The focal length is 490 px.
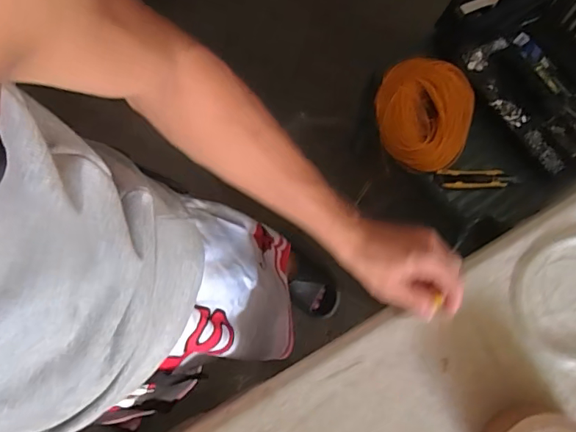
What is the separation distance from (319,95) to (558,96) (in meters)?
0.96

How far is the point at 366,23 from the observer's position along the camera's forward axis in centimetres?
197.6

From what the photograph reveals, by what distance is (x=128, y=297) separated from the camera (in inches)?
14.42

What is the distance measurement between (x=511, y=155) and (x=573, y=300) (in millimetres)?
466

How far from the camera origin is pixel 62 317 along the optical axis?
1.044 feet

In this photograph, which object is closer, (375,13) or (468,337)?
(468,337)

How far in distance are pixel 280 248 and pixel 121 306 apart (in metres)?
0.40

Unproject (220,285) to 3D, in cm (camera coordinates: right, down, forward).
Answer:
(-6.6, 6.9, 49.0)

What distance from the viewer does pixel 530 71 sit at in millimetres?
908

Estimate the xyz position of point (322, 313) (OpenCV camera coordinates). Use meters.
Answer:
(0.090, 0.248, 1.248)

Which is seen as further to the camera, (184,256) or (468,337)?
(468,337)

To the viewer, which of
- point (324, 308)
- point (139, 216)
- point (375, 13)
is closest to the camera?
point (139, 216)

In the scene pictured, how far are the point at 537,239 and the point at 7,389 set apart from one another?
0.51 meters

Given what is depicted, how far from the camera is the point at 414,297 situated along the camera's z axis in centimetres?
46.1

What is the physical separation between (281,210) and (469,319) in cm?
24.7

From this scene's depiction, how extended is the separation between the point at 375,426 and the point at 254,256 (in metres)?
0.23

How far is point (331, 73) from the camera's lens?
5.648 feet

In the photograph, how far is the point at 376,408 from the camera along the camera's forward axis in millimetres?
510

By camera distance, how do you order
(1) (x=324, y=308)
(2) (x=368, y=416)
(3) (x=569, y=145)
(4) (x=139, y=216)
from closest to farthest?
(4) (x=139, y=216), (2) (x=368, y=416), (3) (x=569, y=145), (1) (x=324, y=308)

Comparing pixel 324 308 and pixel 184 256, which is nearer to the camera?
pixel 184 256

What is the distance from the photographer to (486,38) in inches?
36.10

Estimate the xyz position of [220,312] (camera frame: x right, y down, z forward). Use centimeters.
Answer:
(-7.1, 10.3, 53.2)

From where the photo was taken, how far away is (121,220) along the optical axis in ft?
1.17
